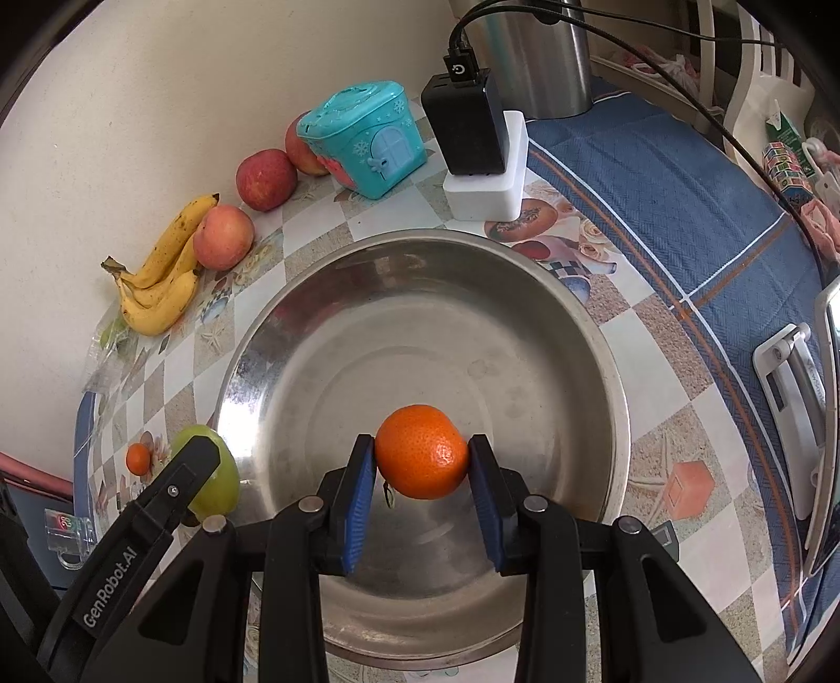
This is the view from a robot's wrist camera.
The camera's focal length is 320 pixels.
Which side of the frame, right or left, would you cut away to lose the tangerine at pixel column 421, row 451 while keeping the green fruit at pixel column 217, row 496?

right

Suppose the tangerine at pixel column 421, row 451 gets towed away from the green fruit at pixel column 217, row 496. Which side of the tangerine at pixel column 421, row 451 is at the front, left or right?

right

